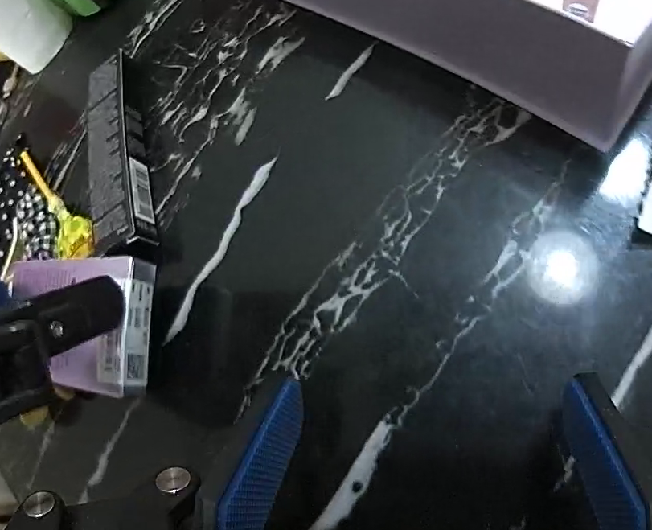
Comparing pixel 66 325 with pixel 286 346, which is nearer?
pixel 66 325

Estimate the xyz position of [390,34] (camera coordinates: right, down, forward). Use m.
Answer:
(0.023, -0.092, 0.182)

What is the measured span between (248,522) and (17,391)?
0.062m

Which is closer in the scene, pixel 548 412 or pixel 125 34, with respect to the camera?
pixel 548 412

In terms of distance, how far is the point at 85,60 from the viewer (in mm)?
282

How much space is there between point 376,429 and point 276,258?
7.2 centimetres

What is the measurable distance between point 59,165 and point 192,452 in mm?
186

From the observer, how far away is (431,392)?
0.502 ft

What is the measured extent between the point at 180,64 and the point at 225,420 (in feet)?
0.574

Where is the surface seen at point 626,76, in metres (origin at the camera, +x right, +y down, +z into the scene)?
(0.079, -0.051, 0.108)

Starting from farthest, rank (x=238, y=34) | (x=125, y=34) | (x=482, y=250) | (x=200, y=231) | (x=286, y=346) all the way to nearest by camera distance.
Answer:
(x=125, y=34), (x=238, y=34), (x=200, y=231), (x=286, y=346), (x=482, y=250)

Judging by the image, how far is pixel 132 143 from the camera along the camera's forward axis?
0.217 metres

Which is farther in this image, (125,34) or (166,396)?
(125,34)

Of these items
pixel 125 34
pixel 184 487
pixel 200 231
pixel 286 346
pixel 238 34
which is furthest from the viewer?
pixel 125 34

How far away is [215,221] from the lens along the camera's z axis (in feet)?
0.663

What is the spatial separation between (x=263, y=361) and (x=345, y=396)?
0.034 m

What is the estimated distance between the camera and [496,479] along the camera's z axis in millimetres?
139

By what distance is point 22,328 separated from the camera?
9.8 cm

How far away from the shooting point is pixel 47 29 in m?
0.288

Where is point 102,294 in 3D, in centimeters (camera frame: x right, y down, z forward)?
(-7.5, 1.0, 15.4)

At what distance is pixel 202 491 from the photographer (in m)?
0.080

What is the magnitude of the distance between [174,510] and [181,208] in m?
0.156

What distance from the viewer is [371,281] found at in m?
0.170
